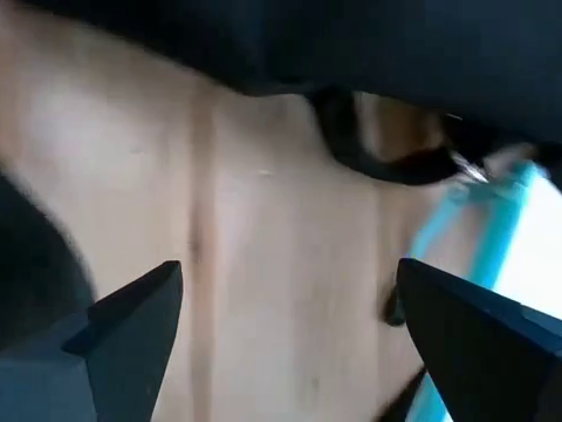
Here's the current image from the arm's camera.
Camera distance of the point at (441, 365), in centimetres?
8.7 centimetres.
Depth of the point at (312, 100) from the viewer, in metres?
0.168 metres.
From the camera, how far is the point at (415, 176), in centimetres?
18.7 centimetres.
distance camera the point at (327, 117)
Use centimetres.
17.1 centimetres.
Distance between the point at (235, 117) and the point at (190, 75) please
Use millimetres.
24 millimetres.
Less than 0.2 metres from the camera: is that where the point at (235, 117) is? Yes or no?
Yes.
